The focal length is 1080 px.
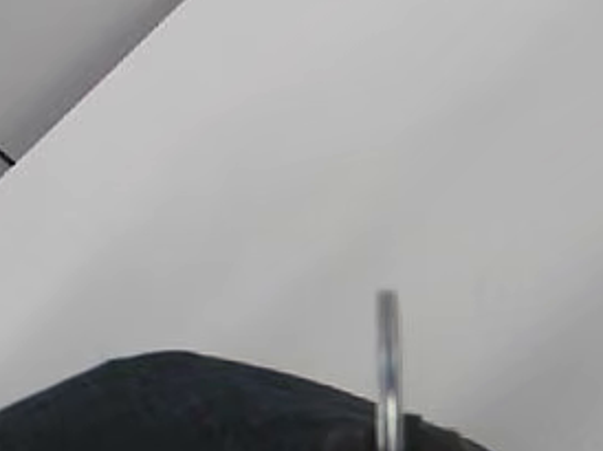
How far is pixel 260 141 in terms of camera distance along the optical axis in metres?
0.582

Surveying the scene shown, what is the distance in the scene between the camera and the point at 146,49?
76.6 cm

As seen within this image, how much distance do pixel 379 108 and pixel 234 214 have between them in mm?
91

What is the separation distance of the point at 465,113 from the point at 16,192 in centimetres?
36.9

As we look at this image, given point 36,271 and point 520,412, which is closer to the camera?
point 520,412

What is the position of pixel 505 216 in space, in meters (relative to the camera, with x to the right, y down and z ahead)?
(0.080, -0.004, 0.421)

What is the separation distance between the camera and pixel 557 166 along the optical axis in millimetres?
422

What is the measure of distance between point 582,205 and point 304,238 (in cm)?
14.4

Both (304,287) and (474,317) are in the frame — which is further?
(304,287)

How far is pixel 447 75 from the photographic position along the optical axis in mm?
512

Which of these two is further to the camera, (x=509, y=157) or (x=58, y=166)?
(x=58, y=166)

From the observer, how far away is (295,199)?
0.525 m

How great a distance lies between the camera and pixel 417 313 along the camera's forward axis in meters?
0.418

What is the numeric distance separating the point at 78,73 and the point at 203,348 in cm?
34.4

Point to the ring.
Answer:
[388,359]

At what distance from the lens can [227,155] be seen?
23.43 inches

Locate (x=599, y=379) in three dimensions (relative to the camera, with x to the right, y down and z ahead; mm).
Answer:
(97, 50, 341)

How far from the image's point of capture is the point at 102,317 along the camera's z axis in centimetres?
56.5
